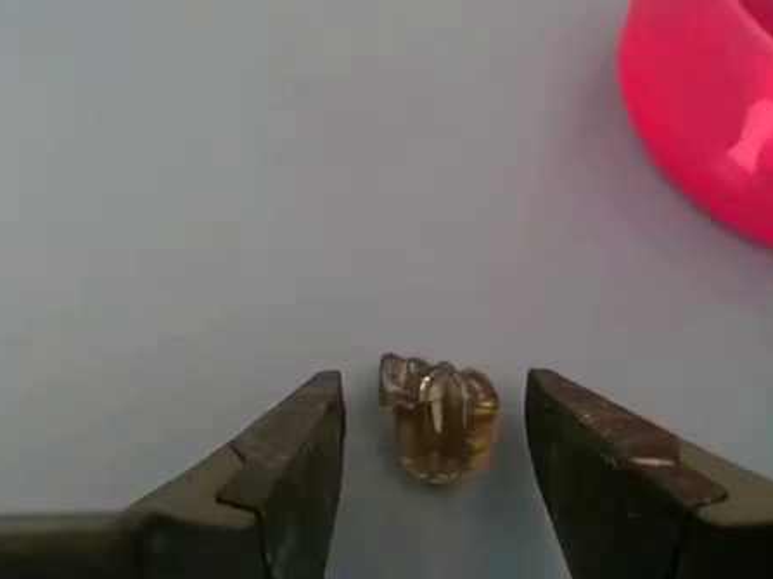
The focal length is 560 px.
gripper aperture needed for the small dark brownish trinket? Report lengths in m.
Something like 0.018 metres.
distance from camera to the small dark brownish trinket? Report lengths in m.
Around 0.098 metres.
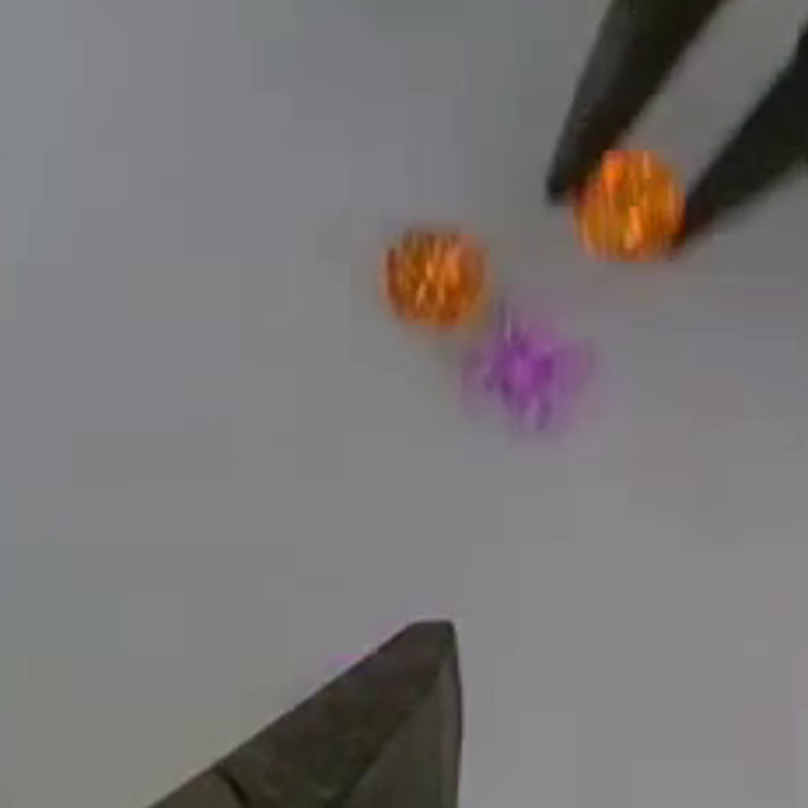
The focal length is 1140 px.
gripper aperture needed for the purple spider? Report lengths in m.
Something like 0.025 metres.
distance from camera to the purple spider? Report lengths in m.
Around 0.267 metres.
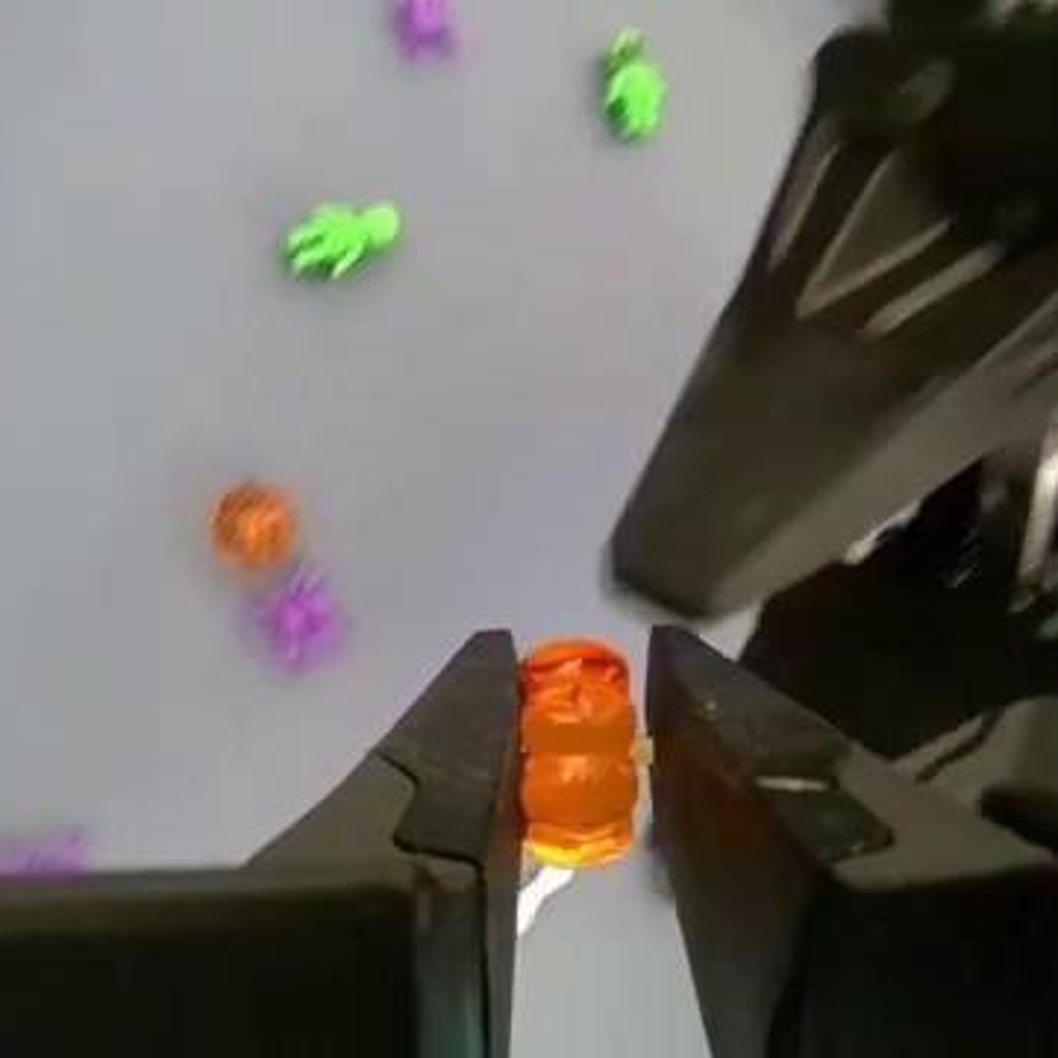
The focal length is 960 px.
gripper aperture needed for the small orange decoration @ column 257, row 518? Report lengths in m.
Something like 0.023 metres.
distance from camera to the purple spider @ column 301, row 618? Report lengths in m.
Around 0.277 metres.
